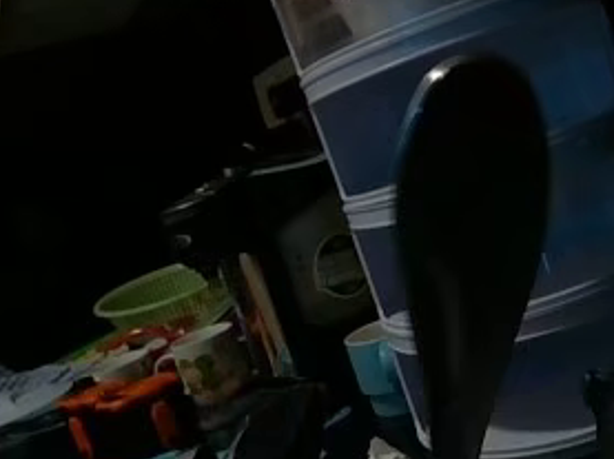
Q: Which is further off, the point at (355, 65) or the point at (282, 340)?
A: The point at (282, 340).
Q: What's the distance from my viewpoint to the point at (404, 162)? Use cm.
A: 14.1 centimetres.
Q: Tell me if the point at (227, 180) is farther away than the point at (510, 449). (yes/no)
A: Yes.
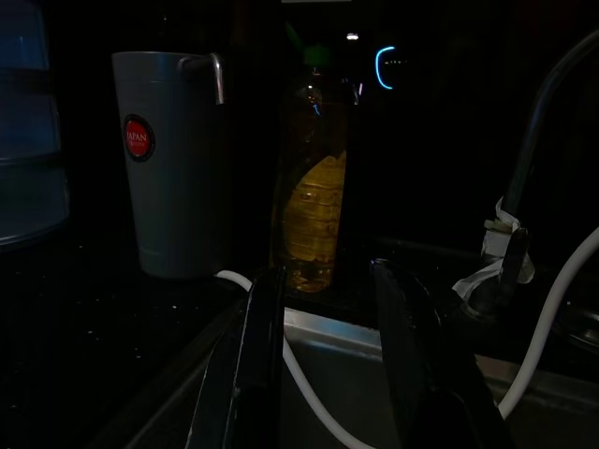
Q: Which is further off, the point at (221, 365) or the point at (172, 236)?
A: The point at (172, 236).
Q: What's the distance from my viewpoint to the point at (309, 381)? Use cm.
A: 39.7 centimetres.
Q: Tell me if the point at (479, 285) is farther away than the point at (238, 398). (yes/no)
A: Yes.
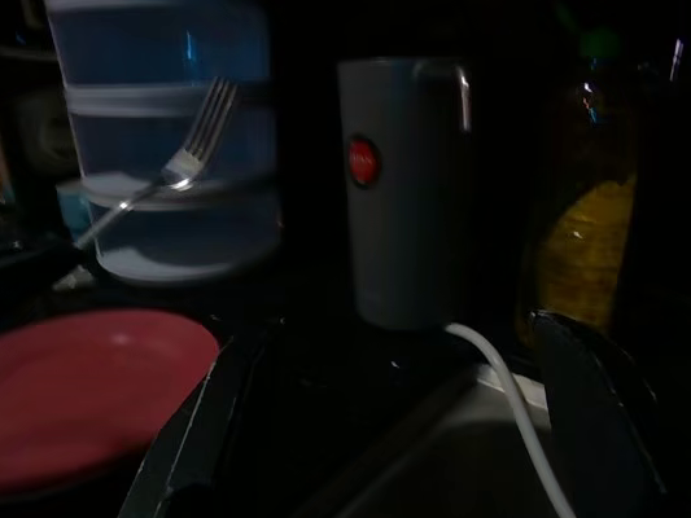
Q: Which is further off, the point at (597, 91) or the point at (525, 295)?
A: The point at (525, 295).
Q: What's the distance from my viewpoint to the point at (205, 112)? Use cm.
A: 55.3 centimetres.
Q: Tell me if the point at (16, 206) is farther away than the point at (625, 219). (yes/no)
A: Yes.
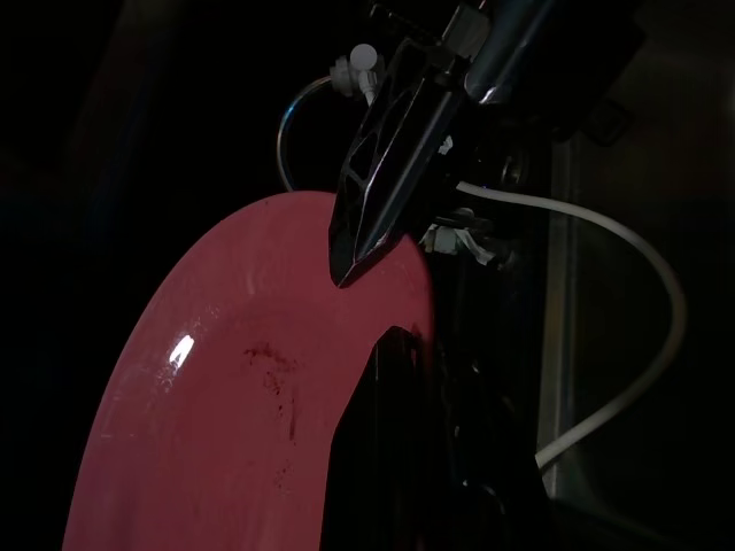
Q: Which is further off, the point at (217, 369) or the point at (377, 113)?
A: The point at (217, 369).
Q: What's the distance from my viewpoint to the point at (151, 501)? Use cm.
A: 19.2 centimetres.
Q: Tell me if the point at (671, 299) is farther away than the point at (358, 340). (yes/no)
A: Yes.
